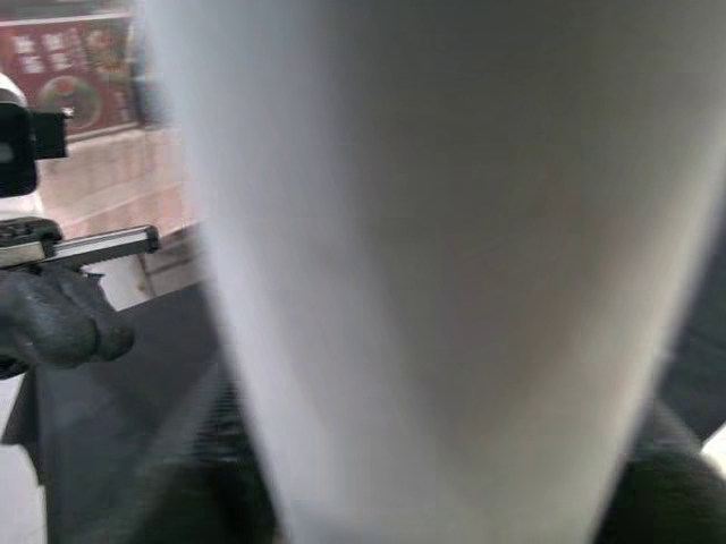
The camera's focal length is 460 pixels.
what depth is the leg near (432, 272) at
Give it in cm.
about 4.9 cm
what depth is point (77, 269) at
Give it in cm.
about 22.2 cm
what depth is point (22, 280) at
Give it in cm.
about 15.4 cm
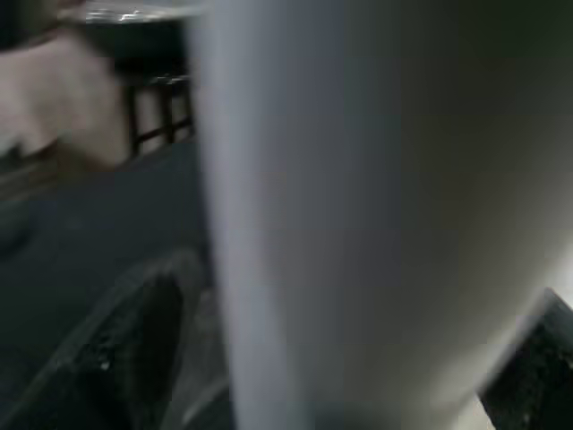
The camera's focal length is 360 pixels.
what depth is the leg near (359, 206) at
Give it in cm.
about 4.9 cm
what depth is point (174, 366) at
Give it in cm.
about 8.1 cm
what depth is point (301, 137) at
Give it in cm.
about 4.8 cm
